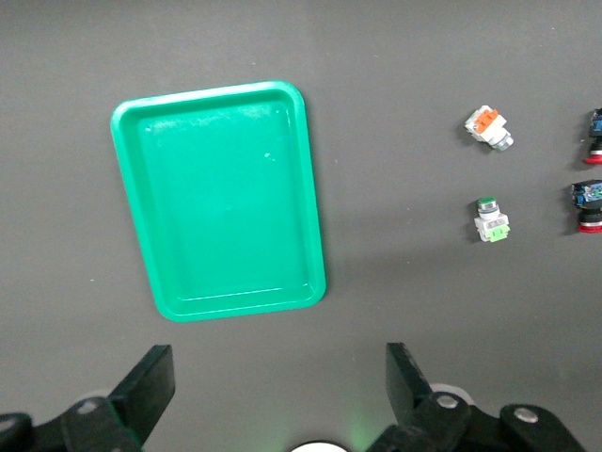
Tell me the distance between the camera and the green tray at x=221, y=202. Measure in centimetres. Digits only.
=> 54.6
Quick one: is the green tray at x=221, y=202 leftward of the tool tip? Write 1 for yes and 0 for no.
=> 1
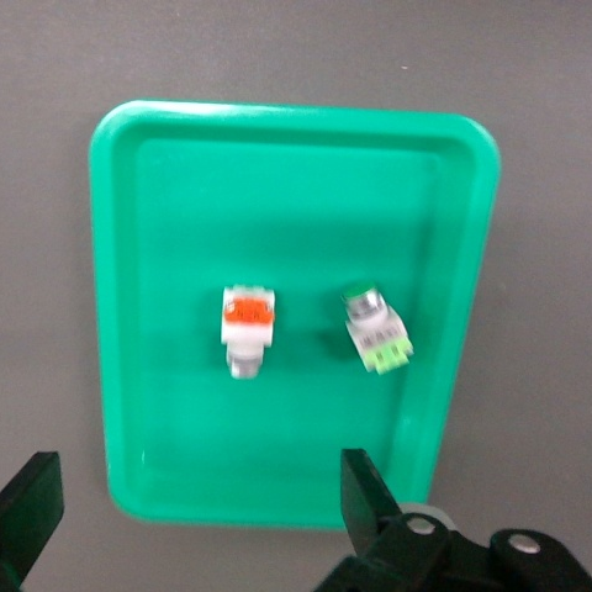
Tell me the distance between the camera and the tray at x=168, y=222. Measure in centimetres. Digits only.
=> 34.5
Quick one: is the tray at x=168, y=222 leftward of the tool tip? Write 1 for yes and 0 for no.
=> 1
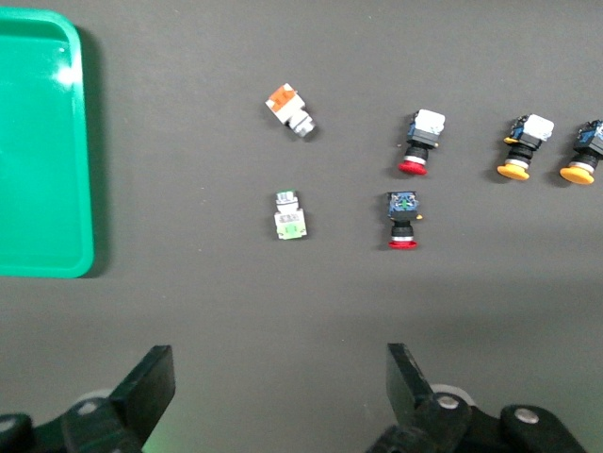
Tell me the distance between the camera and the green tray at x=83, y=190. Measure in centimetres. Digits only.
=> 46.5
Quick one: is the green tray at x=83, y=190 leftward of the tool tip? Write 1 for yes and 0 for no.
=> 1
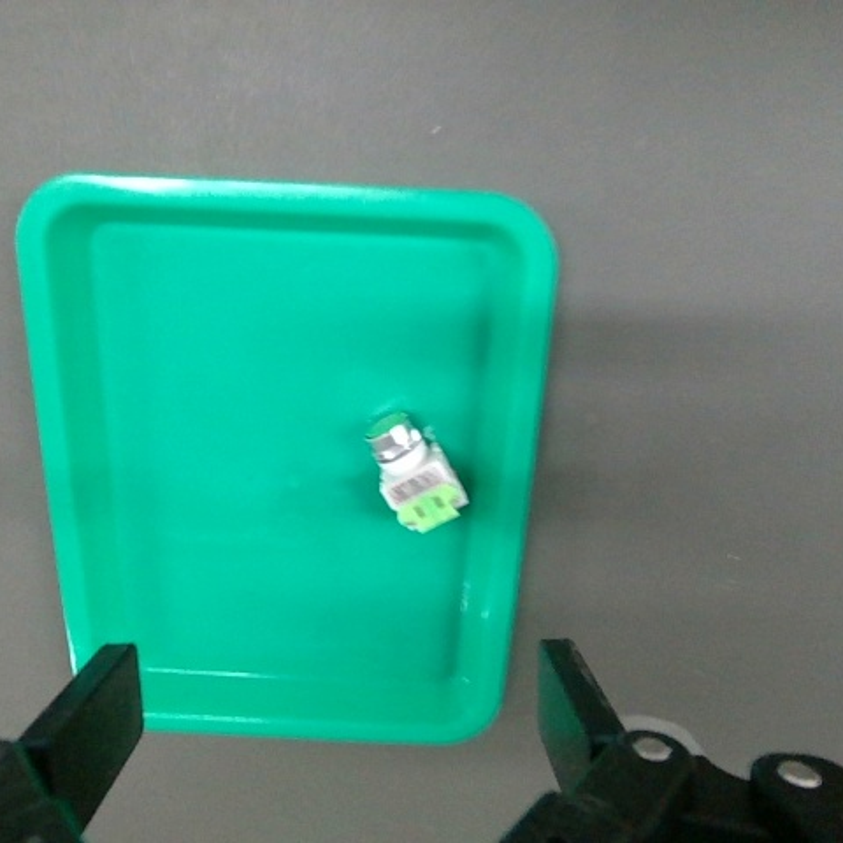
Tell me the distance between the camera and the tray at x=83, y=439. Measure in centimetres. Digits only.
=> 37.4
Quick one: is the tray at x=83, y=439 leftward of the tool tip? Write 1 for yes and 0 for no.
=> 1
